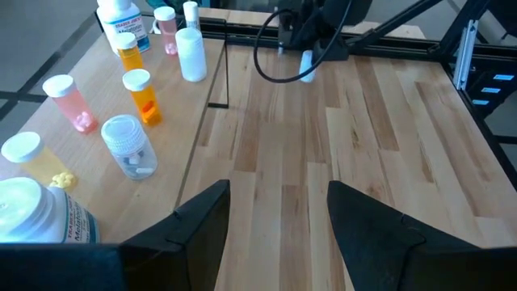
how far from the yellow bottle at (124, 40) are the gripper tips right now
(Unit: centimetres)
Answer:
30.2
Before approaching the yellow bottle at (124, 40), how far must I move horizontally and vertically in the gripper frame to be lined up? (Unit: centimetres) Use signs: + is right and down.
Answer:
[-17.3, -7.0]
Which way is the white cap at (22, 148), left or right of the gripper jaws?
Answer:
left
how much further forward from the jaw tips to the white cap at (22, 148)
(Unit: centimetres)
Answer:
9.6
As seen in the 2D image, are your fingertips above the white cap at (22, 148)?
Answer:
no
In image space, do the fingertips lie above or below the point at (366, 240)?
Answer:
above
